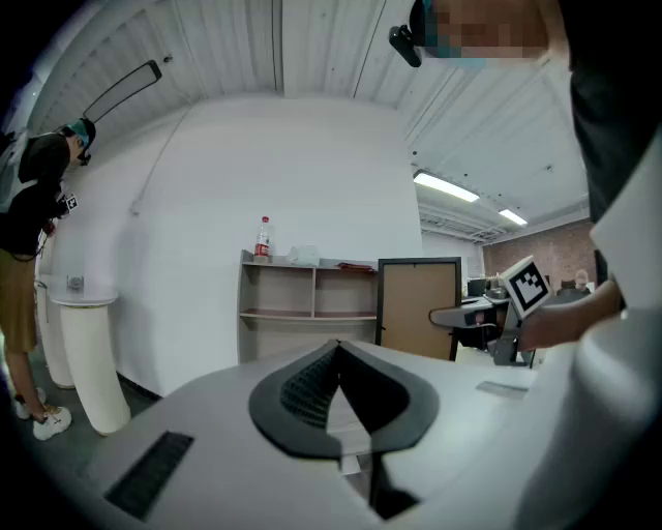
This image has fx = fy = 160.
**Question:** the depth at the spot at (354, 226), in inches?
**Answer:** I'd estimate 33.2 inches.

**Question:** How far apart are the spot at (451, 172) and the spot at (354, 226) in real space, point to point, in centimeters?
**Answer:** 201.5 centimeters

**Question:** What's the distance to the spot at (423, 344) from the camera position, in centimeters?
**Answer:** About 24.3 centimeters from the camera.

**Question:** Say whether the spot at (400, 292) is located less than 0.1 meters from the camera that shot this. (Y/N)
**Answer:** N.

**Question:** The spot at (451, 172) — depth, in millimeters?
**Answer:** 1657 millimeters, roughly.

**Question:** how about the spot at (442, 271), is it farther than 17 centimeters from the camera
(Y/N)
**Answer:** Y.

